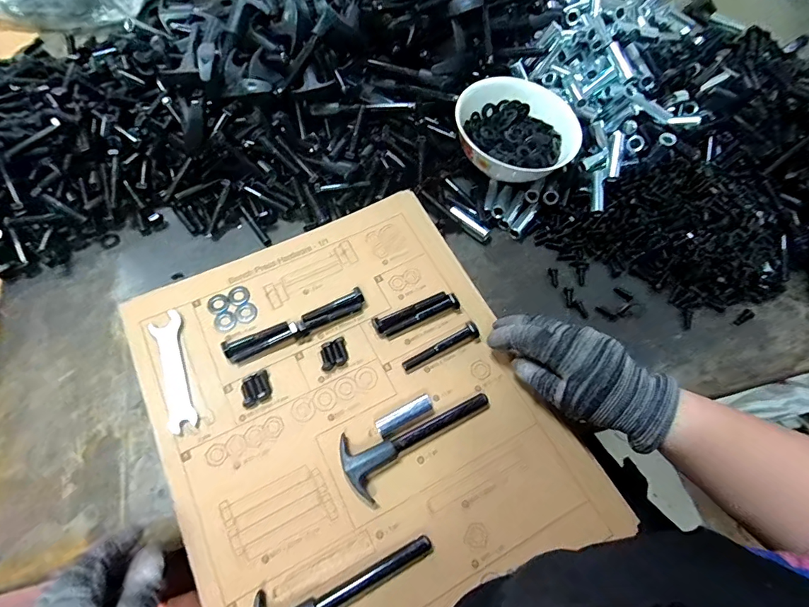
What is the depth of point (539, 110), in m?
0.463
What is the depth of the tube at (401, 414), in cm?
36.7
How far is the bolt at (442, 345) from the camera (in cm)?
39.2
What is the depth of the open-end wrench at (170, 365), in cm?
38.0
